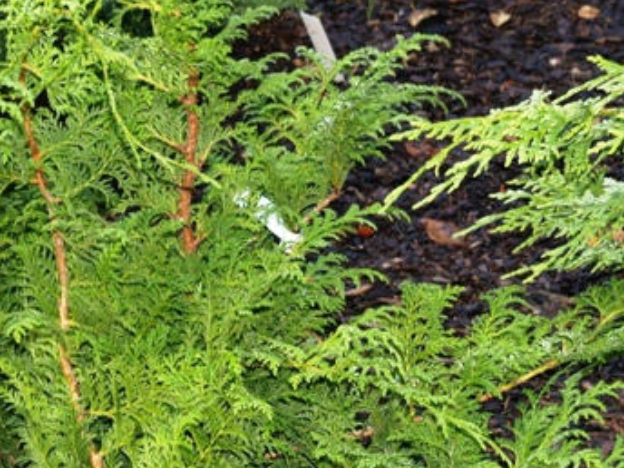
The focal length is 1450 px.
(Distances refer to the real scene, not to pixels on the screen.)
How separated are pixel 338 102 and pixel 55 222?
70 centimetres

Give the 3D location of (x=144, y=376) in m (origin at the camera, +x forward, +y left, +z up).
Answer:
(3.12, 0.36, -0.31)

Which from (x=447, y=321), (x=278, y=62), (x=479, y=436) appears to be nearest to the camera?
(x=479, y=436)

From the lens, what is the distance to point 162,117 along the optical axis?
3266mm

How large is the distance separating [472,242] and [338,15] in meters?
1.48

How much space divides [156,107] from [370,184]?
2.06 meters

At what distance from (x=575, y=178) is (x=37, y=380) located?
1.40 m

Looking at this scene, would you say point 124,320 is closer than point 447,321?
Yes

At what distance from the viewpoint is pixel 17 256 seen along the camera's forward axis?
352 centimetres

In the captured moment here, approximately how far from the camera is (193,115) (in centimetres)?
324

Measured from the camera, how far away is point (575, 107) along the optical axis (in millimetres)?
3035

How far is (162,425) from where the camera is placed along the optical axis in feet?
9.93

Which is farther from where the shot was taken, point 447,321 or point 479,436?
point 447,321

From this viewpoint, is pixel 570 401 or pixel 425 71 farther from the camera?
pixel 425 71

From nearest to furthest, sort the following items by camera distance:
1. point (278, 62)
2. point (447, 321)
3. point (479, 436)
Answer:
point (479, 436)
point (447, 321)
point (278, 62)

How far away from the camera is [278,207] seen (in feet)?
11.0

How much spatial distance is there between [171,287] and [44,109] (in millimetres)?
490

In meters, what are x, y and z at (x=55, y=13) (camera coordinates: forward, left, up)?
(2.89, 0.51, 0.44)

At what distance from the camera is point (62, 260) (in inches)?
127

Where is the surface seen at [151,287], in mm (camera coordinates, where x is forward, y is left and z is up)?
(3268, 362, -121)

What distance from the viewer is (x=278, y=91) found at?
133 inches

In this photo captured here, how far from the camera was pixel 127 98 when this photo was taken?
10.5ft

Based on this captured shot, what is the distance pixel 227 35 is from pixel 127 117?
0.98 ft
